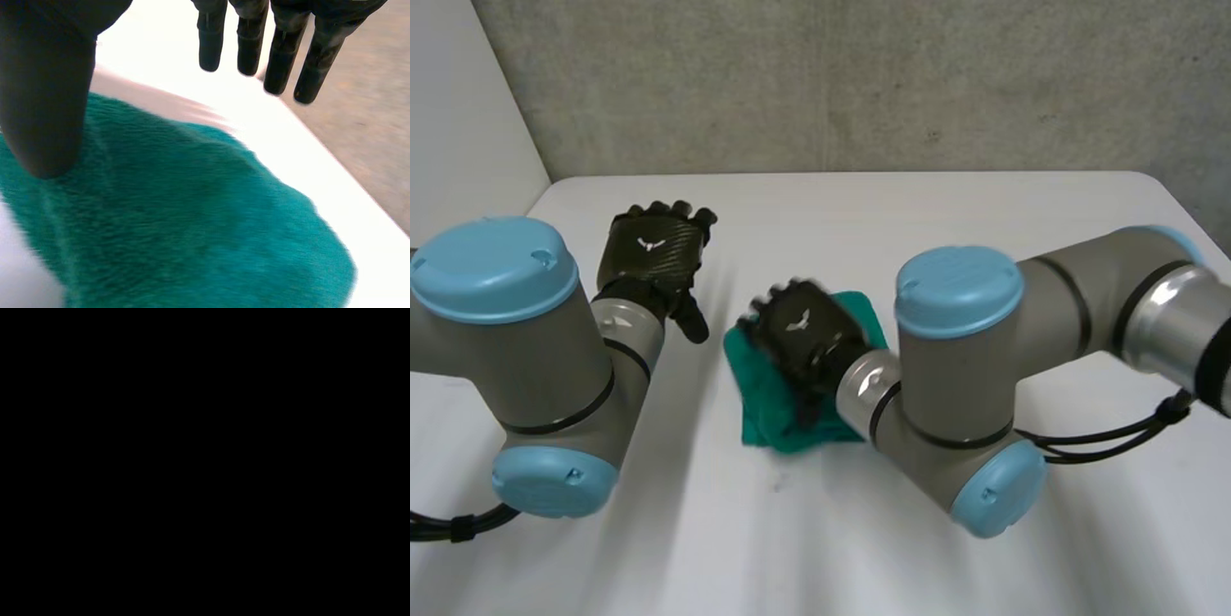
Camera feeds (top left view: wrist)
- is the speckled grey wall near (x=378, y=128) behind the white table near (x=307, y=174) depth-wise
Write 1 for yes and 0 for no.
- 1
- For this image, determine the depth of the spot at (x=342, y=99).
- 65.4 cm from the camera.
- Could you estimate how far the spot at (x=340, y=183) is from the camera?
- It's 51.6 cm away.
